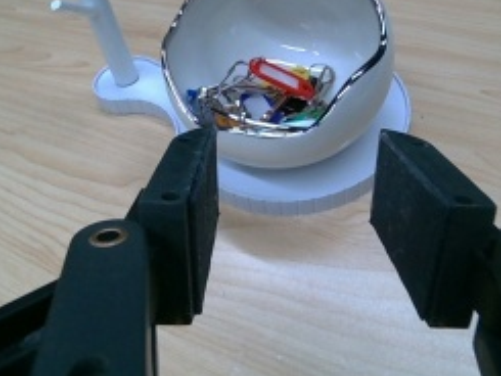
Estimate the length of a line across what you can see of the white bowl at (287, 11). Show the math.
True size ≈ 13.1 cm
Opposite edges: (162, 59), (391, 59)
Size in the image = 391 - 162 = 229 px
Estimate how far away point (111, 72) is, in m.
0.362
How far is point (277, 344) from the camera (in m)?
0.230
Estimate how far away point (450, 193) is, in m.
0.077
